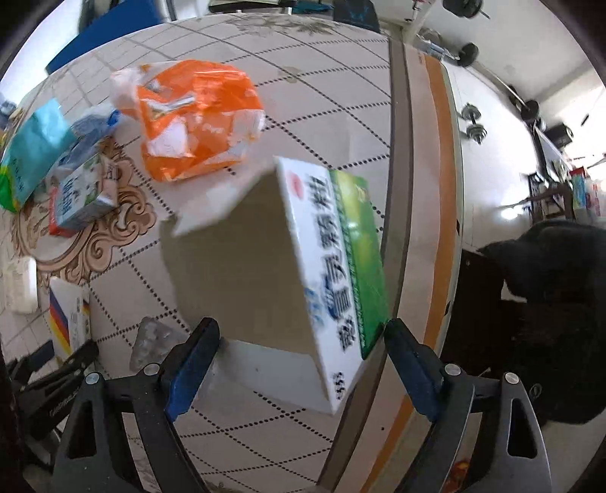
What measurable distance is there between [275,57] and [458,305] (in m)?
0.72

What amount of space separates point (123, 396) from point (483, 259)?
795mm

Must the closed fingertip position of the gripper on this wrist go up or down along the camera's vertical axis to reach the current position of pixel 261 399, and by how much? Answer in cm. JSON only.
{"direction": "down", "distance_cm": 8.2}

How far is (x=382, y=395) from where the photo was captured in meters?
0.18

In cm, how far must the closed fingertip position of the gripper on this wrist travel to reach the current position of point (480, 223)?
128.3

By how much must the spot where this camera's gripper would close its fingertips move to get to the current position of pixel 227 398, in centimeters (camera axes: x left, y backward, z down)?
(6.5, -3.9, 8.5)

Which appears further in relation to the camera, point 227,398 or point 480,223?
point 480,223

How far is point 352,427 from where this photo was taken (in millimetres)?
175

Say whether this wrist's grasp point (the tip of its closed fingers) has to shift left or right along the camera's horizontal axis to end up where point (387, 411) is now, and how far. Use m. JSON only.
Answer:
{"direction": "right", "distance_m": 0.082}

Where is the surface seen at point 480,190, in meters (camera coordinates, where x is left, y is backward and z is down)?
(-1.003, -0.977, -0.373)

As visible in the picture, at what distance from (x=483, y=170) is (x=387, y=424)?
4.736 feet

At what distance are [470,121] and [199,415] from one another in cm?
172.0

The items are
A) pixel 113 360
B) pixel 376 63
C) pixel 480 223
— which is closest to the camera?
pixel 113 360

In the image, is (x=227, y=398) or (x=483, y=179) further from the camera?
(x=483, y=179)

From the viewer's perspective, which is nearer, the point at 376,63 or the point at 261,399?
the point at 261,399

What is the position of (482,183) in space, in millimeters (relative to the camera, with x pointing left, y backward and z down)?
(-1036, -982, -424)

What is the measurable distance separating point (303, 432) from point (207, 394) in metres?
0.09

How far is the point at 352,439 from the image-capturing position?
0.17 meters

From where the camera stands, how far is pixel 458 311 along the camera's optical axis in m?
0.56

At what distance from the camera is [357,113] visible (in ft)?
0.70

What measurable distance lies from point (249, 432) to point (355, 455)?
0.366 feet

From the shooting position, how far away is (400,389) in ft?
0.59

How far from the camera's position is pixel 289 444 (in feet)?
0.55

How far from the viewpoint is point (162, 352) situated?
0.17 meters

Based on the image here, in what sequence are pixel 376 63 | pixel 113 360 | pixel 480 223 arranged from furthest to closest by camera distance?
pixel 480 223 > pixel 376 63 > pixel 113 360

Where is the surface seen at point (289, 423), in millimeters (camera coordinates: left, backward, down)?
(10, -169, 146)

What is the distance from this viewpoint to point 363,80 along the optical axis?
220 mm
